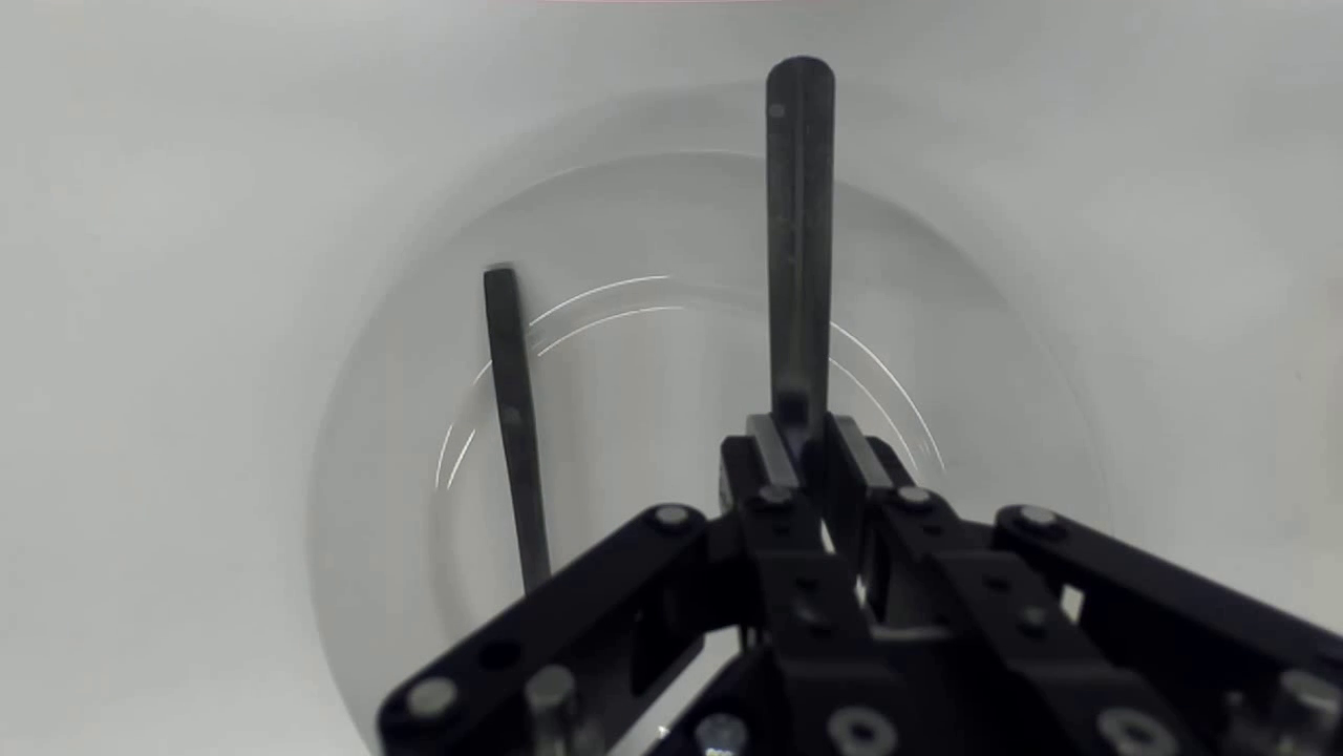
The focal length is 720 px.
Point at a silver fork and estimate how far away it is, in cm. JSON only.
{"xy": [801, 231], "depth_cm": 16.4}
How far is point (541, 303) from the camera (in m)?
0.242
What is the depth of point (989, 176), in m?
0.228
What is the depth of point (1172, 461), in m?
0.220
